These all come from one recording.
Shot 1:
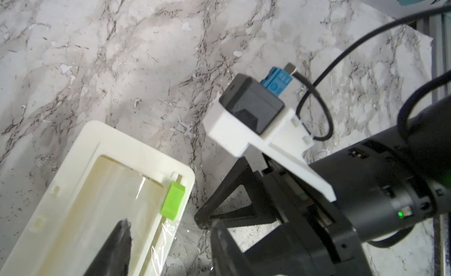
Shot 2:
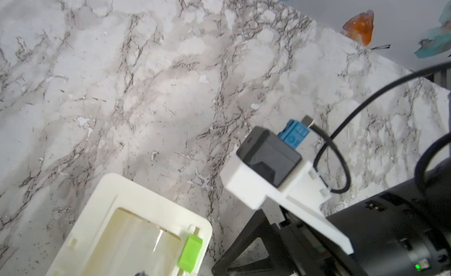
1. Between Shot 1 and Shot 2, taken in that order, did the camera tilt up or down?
Up
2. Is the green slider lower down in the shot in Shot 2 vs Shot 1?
Yes
